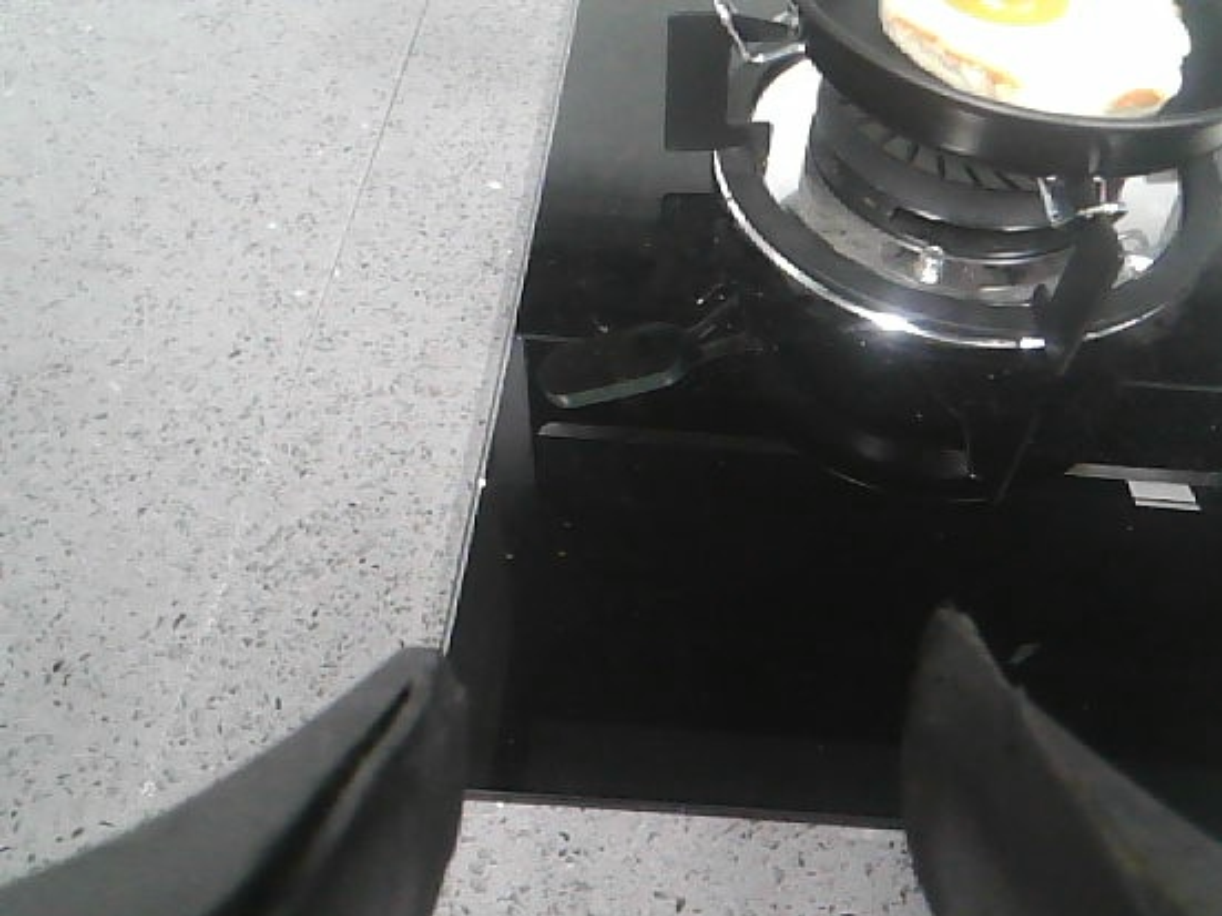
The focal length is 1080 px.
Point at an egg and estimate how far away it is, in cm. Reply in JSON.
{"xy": [1067, 56], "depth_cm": 31.3}
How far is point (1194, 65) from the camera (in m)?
0.34
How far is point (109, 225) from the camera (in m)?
0.35
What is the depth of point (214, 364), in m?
0.32
